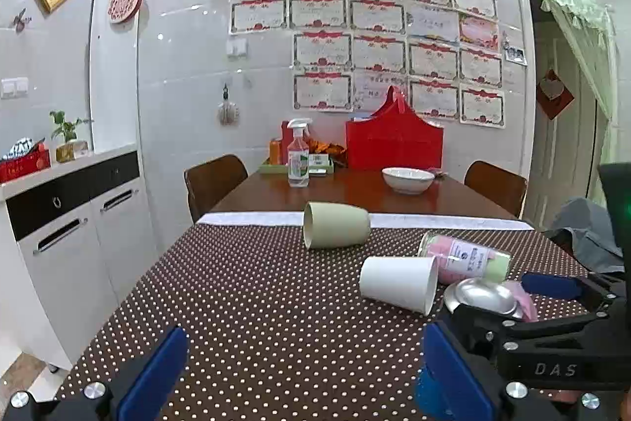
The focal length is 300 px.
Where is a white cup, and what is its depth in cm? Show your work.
Location: (406, 282)
Edges: (398, 257), (398, 306)
Size in the image = 306 - 257 = 49 px
True size ≈ 5.9 cm
Depth = focal length · true size / size in the image = 300 · 5.9 / 49 = 36.1 cm
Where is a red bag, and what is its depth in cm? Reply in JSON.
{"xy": [395, 138], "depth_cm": 116.3}
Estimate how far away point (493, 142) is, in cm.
131.1
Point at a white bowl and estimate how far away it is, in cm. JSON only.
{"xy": [406, 180], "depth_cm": 84.8}
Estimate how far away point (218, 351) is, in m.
0.299
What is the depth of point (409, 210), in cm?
72.9
